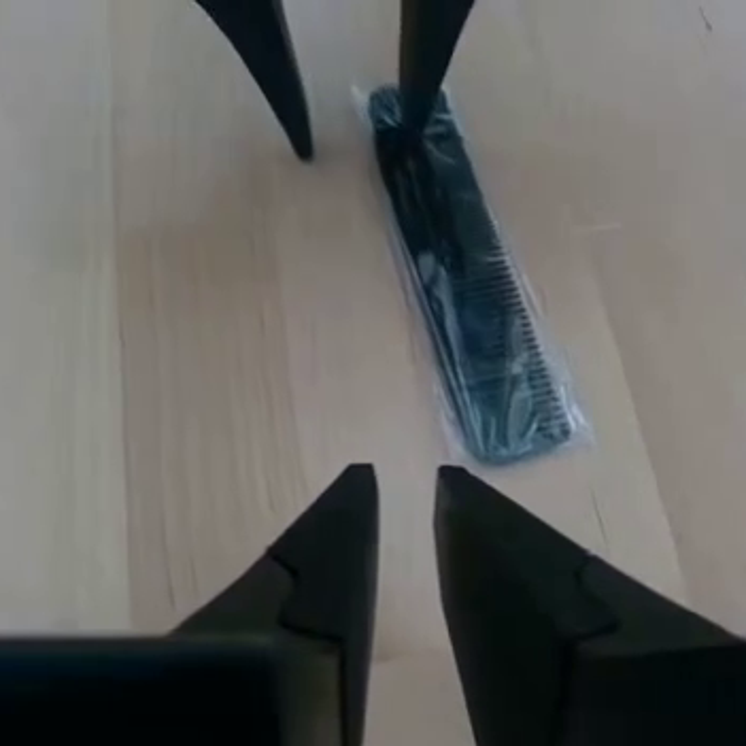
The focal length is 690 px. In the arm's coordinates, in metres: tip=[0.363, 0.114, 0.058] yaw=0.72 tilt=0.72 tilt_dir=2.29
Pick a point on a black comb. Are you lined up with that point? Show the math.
Black comb: pixel (513, 411)
Spot straight below the gripper: (388, 551)
Offset right in the image: about 0.035 m
Offset up in the image: about 0.038 m
Image right, in the arm's axes = (cos(yaw), sin(yaw)) = (cos(0.72), sin(0.72)) = (0.752, 0.659)
Image up, in the arm's axes = (-sin(yaw), cos(yaw)) = (-0.659, 0.752)
Move = offset right * image right + offset up * image up = 0.035 * (0.752, 0.659) + 0.038 * (-0.659, 0.752) = (0.001, 0.052) m
New position = tip + move = (0.363, 0.114) + (0.001, 0.052) = (0.364, 0.166) m
Length of the move = sqrt(0.001^2 + 0.052^2) = 0.052 m
Lined up (within 0.02 m)? 0.052 >= 0.02, so no
